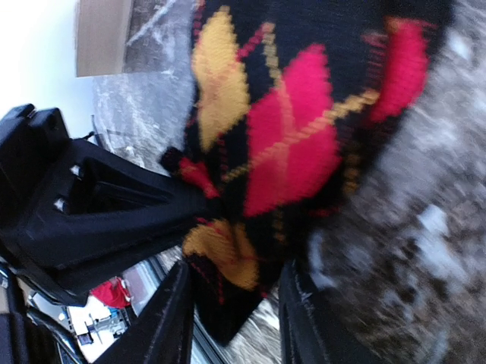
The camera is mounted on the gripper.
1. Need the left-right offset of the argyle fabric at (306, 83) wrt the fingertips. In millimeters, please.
17 mm right
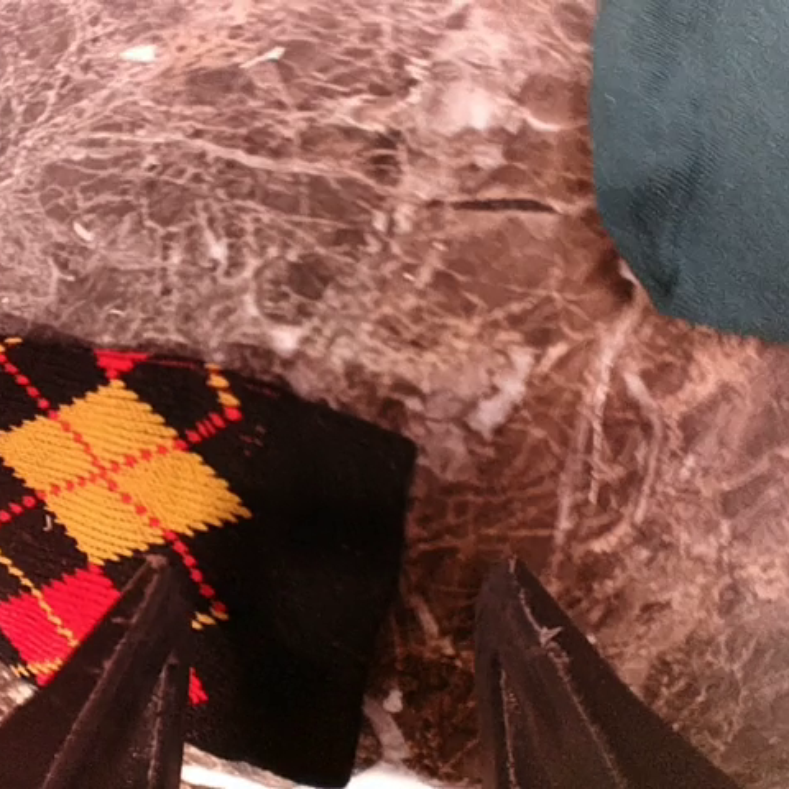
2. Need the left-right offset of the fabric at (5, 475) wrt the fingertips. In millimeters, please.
68 mm left
